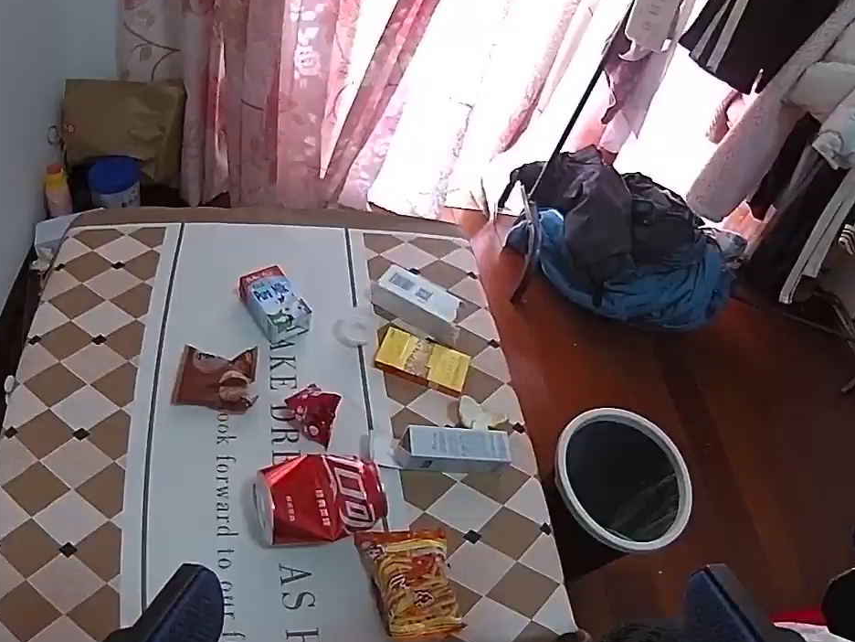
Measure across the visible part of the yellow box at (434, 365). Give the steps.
Real size ≈ 10.2 cm
Edges: (380, 344), (466, 377)
Size in pixels = sqrt((466 - 380)^2 + (377 - 344)^2) = 92 px
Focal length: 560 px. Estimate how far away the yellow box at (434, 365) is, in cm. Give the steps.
Distance from the camera = focal length * real size / size in pixels = 560 * 10.2 / 92 = 62.1 cm
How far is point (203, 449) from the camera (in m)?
0.49
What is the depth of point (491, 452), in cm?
54.8
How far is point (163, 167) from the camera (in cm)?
114.0
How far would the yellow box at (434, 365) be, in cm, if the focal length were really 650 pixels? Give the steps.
Distance from the camera = focal length * real size / size in pixels = 650 * 10.2 / 92 = 72.1 cm
